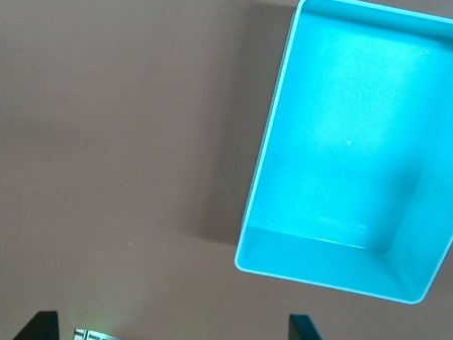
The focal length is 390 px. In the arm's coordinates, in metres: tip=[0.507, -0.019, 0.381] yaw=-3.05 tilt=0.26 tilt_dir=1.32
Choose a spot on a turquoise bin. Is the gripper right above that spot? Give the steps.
Turquoise bin: pixel (395, 104)
Spot straight below the gripper: (218, 121)
Error right in the image ~ 0.226 m
Error up in the image ~ 0.024 m
Image right, in the arm's axes = (cos(yaw), sin(yaw)) = (cos(-3.05), sin(-3.05)) = (-0.996, -0.091)
Image up, in the arm's axes = (-sin(yaw), cos(yaw)) = (0.091, -0.996)
Move = error right * image right + error up * image up = 0.226 * (-0.996, -0.091) + 0.024 * (0.091, -0.996) = (-0.223, -0.044) m
Goal = tip + move = (0.507, -0.019) + (-0.223, -0.044) = (0.284, -0.063) m
Length of the move = sqrt((-0.223)**2 + (-0.044)**2) = 0.227 m
Lined up (within 0.02 m)? 0.227 >= 0.02, so no
